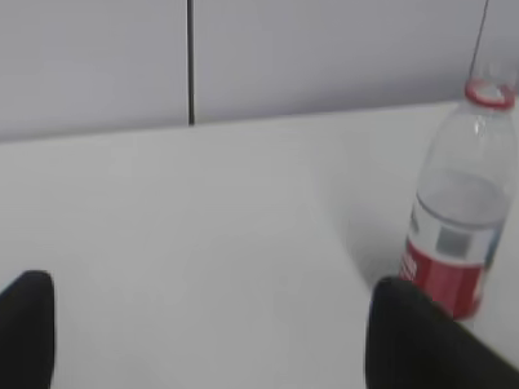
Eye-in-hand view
> What's the camera's distance to the bottle near x=460, y=204? I need it in m. Tell me briefly.
Roughly 0.384m.
> Sideways adjustment for the bottle near x=460, y=204? I need it in m. Tell me briefly.
About 0.148m right, I think.
